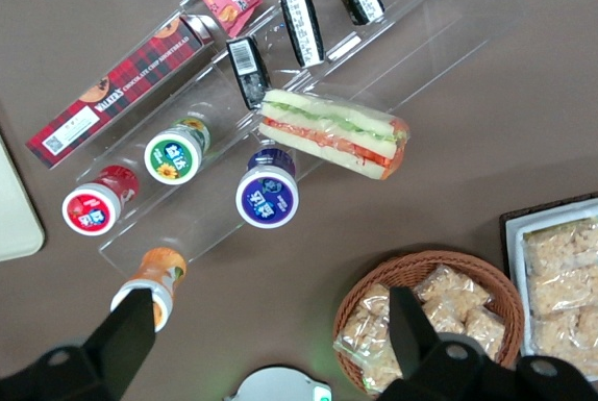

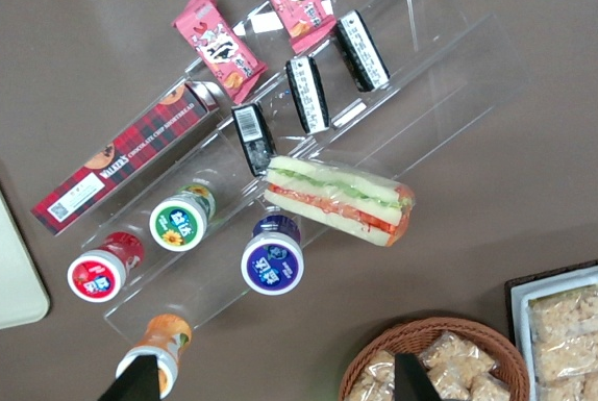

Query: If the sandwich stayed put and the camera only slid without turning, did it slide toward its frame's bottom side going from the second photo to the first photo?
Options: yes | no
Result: yes
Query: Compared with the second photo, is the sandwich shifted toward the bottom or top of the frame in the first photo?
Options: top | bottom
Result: top
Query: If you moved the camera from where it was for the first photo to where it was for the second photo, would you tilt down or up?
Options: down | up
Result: up
